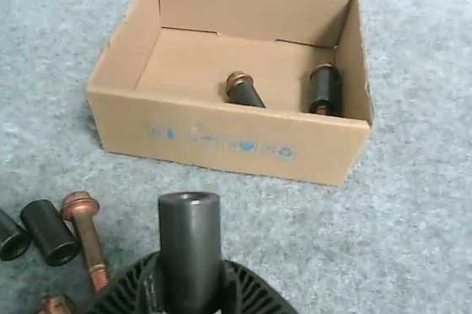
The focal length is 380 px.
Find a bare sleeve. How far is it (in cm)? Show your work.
Position in the image: (190, 244)
Opposite edges: (159, 255), (221, 255)
Span in the image = 221 - 159 = 62 px
Physical span: about 1.9 cm
Depth = focal length * physical span / span in the image = 380 * 1.9 / 62 = 11.6 cm
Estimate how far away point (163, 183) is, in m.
0.230
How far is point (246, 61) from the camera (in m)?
0.302
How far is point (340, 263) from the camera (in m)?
0.201
